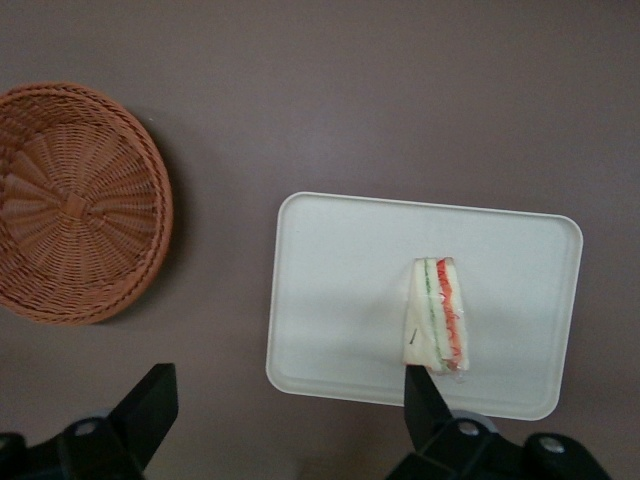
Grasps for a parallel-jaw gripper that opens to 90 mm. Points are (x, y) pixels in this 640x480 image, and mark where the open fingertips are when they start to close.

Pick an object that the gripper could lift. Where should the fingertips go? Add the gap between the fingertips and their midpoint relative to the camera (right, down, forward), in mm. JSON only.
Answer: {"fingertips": [[402, 318], [474, 319]], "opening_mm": 85, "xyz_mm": [138, 88, 462]}

